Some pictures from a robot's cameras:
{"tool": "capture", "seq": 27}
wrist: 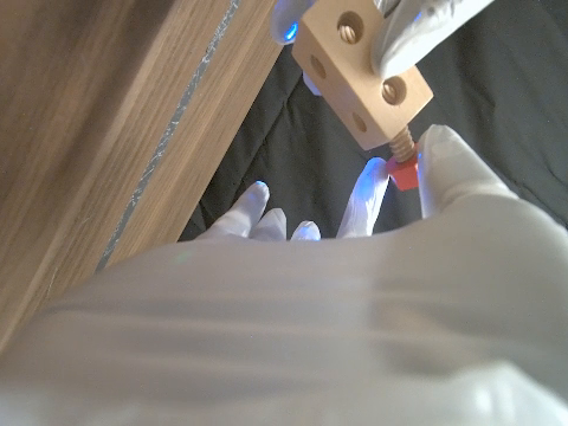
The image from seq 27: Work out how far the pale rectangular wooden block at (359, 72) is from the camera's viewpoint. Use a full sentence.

In camera coordinates, the pale rectangular wooden block at (359, 72) has a depth of 11.1 centimetres.

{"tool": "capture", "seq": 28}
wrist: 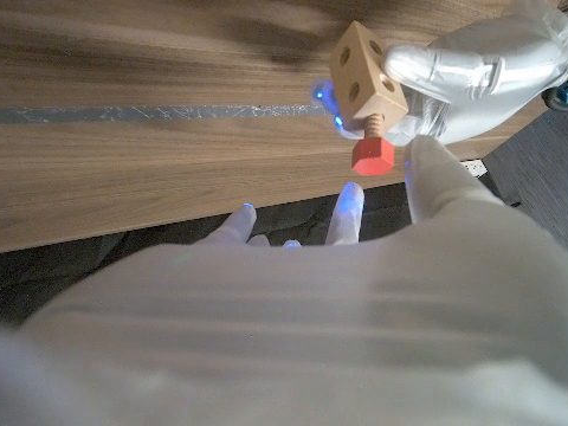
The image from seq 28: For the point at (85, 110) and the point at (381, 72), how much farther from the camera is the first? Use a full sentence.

The difference in camera distance, the point at (85, 110) minus the point at (381, 72), is 12.5 centimetres.

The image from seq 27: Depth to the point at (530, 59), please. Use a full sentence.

From where the picture was taken, the point at (530, 59) is about 53.8 centimetres away.

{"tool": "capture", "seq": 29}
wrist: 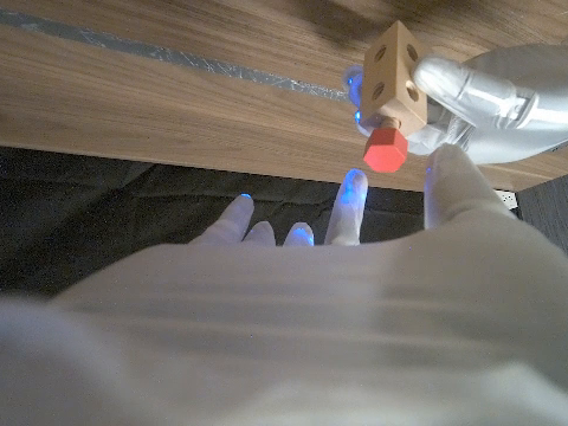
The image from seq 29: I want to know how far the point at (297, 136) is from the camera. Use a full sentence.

The point at (297, 136) sits 45.6 centimetres from the camera.

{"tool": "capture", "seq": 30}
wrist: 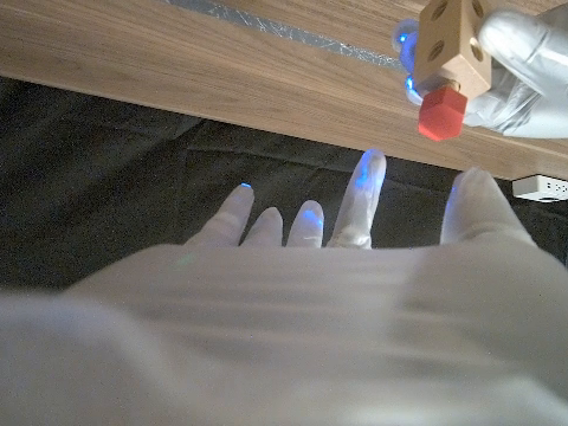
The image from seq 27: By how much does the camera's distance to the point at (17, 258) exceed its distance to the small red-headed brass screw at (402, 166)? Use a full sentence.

Seen from the camera, the point at (17, 258) lies further off than the small red-headed brass screw at (402, 166) by about 6.9 centimetres.

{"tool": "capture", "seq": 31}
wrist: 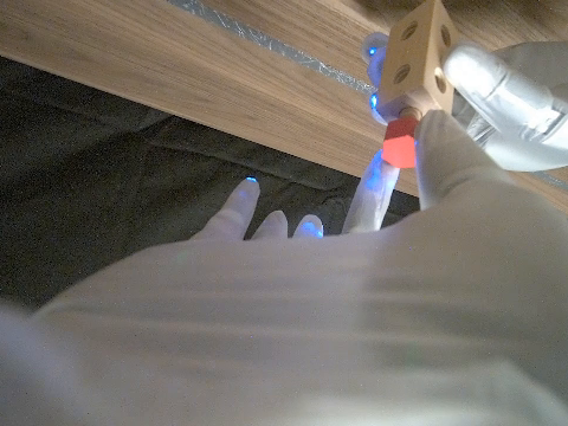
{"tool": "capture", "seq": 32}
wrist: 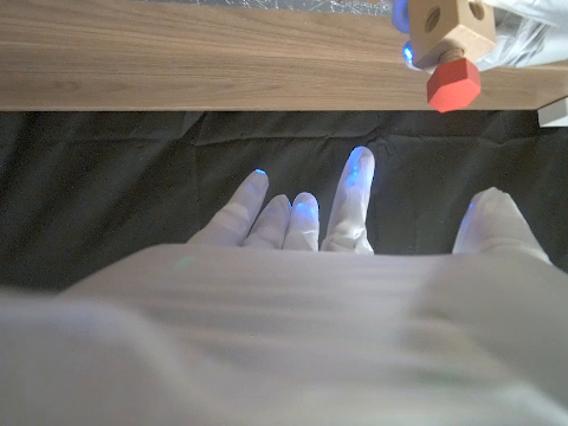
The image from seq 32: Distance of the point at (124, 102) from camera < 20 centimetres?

no

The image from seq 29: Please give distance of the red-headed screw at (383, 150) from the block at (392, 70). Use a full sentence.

The red-headed screw at (383, 150) and the block at (392, 70) are 4.6 centimetres apart.

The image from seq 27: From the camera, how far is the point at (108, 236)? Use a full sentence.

The distance from the camera to the point at (108, 236) is 29.1 centimetres.

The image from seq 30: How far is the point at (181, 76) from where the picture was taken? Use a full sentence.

The camera is separated from the point at (181, 76) by 42.5 centimetres.

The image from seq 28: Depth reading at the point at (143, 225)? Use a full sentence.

The depth at the point at (143, 225) is 49.2 centimetres.

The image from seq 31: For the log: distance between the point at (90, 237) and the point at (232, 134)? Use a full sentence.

The 3D distance between the point at (90, 237) and the point at (232, 134) comes to 29.1 centimetres.

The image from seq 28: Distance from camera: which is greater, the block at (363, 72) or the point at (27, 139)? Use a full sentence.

From the camera's viewpoint, the farther of the block at (363, 72) and the point at (27, 139) is the point at (27, 139).

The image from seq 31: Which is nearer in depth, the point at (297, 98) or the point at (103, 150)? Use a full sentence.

Of the point at (297, 98) and the point at (103, 150), the shallower in depth is the point at (297, 98).

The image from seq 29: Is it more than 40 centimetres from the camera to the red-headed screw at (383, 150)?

no

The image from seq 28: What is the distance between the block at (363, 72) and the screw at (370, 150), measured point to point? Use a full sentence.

The estimated distance from the screw at (370, 150) to the block at (363, 72) is 4.4 centimetres.

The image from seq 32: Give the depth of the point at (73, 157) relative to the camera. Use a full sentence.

Seen from the camera, the point at (73, 157) lies at a depth of 51.8 centimetres.

